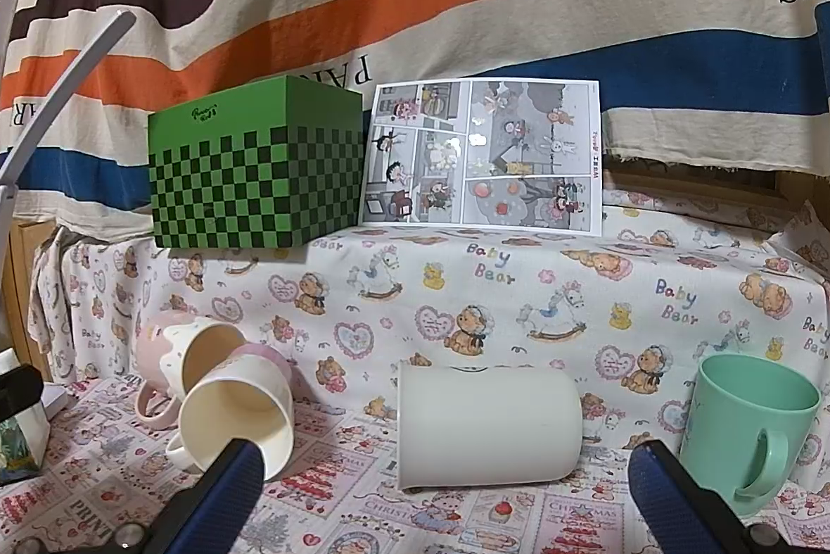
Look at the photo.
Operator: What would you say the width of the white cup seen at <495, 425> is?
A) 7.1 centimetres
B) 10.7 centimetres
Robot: A) 7.1 centimetres
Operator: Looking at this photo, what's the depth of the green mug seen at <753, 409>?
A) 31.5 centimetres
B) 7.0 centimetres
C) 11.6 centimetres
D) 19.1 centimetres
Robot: D) 19.1 centimetres
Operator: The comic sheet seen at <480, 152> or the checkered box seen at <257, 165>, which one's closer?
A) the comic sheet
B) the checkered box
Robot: B) the checkered box
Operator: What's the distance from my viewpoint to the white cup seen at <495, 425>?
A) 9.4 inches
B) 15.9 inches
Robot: A) 9.4 inches
